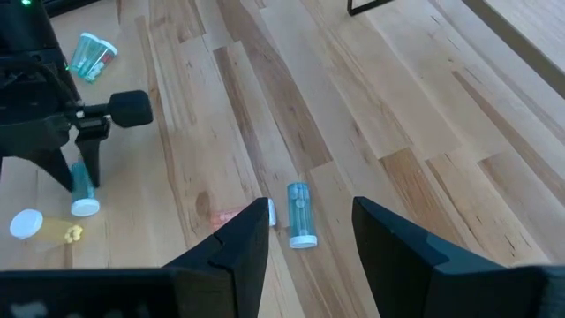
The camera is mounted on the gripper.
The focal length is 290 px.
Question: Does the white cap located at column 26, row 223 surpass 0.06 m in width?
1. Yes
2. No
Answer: 2

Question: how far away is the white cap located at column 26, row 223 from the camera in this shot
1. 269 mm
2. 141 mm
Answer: 1

